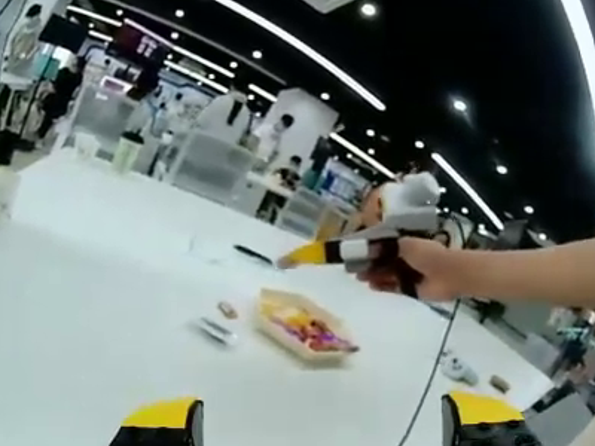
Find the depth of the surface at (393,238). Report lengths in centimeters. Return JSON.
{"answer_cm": 35.3}
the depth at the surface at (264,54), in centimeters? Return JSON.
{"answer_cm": 527.6}
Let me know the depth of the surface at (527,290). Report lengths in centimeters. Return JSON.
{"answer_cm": 27.9}
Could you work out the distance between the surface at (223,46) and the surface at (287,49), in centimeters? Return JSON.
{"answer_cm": 122.4}
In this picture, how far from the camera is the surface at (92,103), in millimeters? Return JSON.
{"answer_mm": 1574}
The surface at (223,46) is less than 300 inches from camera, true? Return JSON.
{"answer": true}
